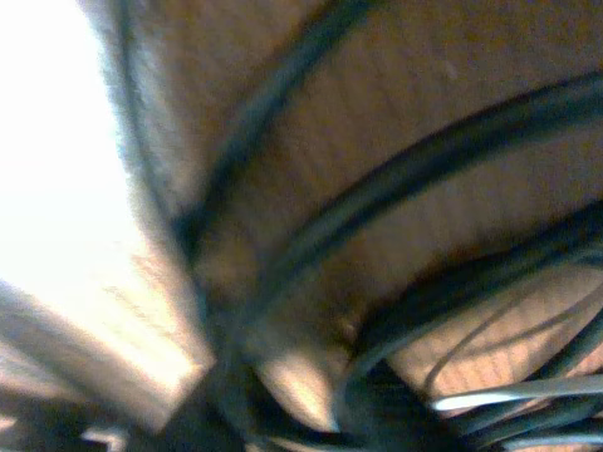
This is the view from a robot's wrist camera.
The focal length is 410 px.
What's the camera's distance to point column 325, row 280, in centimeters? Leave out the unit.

8.1

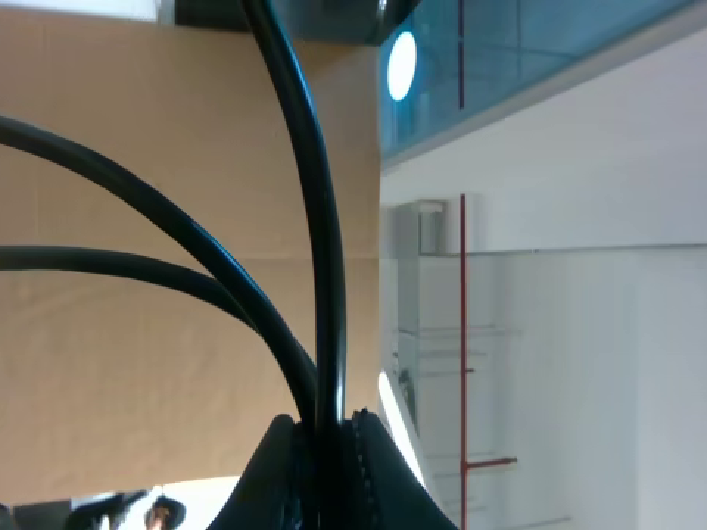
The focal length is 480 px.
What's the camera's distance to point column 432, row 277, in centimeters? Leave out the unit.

350.4

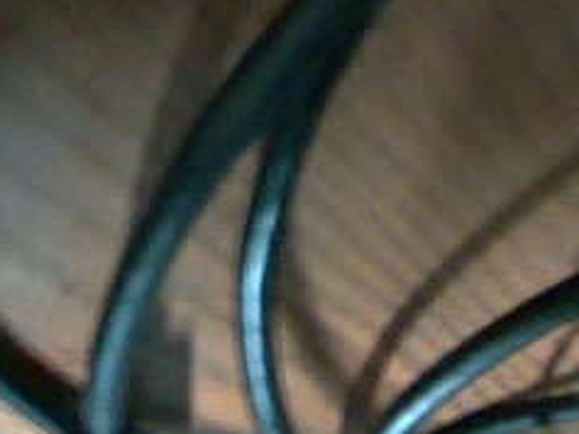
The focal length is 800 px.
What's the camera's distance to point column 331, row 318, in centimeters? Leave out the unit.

10.8

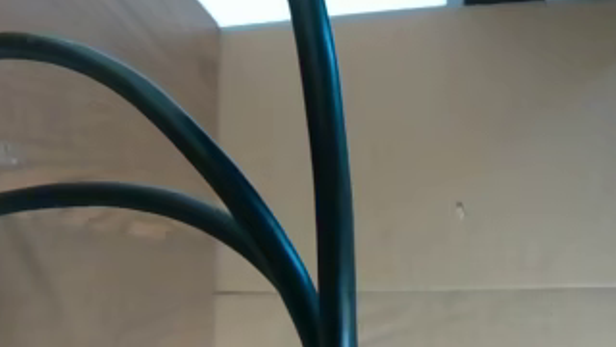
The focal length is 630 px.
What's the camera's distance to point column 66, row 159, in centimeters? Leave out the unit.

58.7

